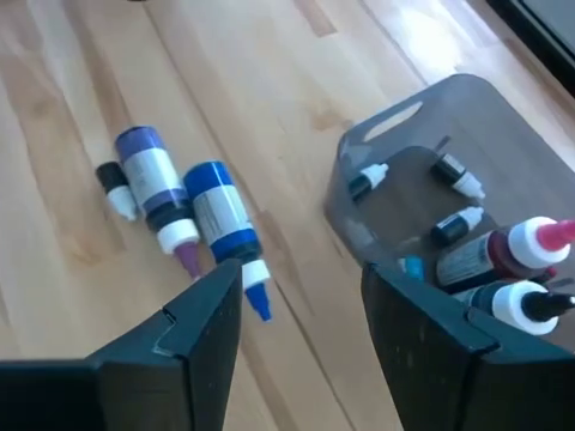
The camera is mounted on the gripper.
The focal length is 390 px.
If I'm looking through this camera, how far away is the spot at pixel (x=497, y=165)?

The spot at pixel (x=497, y=165) sits about 12.4 in away.

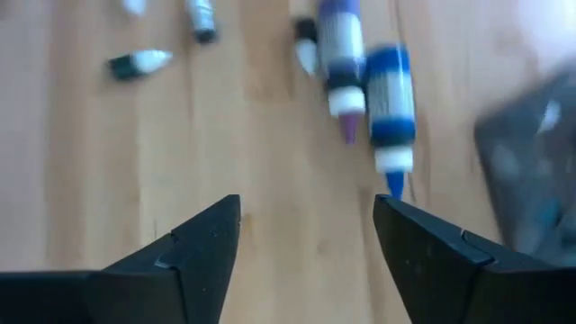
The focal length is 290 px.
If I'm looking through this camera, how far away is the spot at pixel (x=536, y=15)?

The spot at pixel (x=536, y=15) sits about 10.9 in away.

